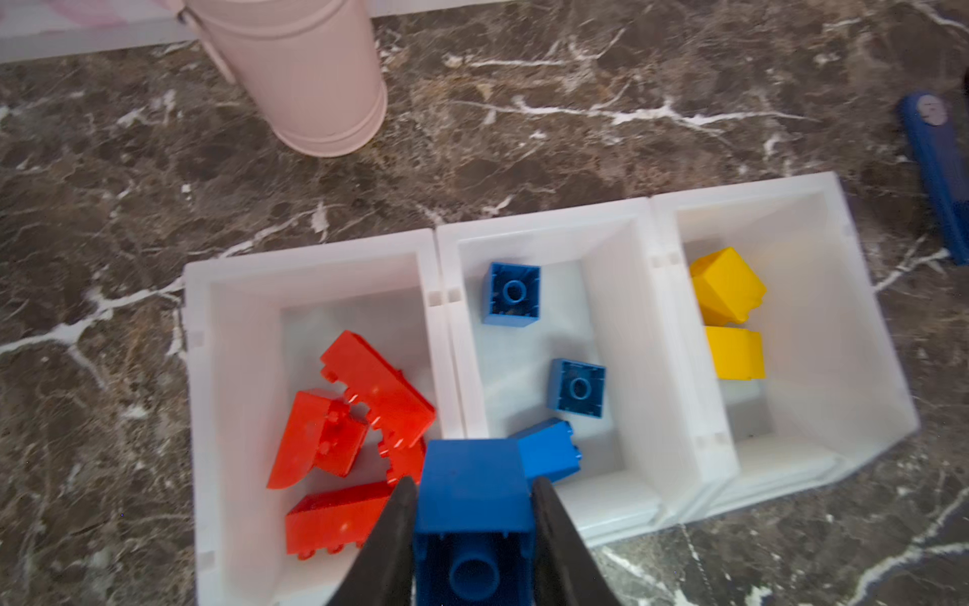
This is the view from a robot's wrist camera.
If the column index for the blue brick at pixel 577,380 were accidentally copied from the untouched red lego at pixel 401,463, would it be too small or too large, with columns numbered left to right?
(A) too small (B) too large
(A)
Reading the picture like a line of English text, which of the blue brick at pixel 577,380 or the untouched red lego at pixel 401,463 would you reach last?
(A) the blue brick (B) the untouched red lego
(A)
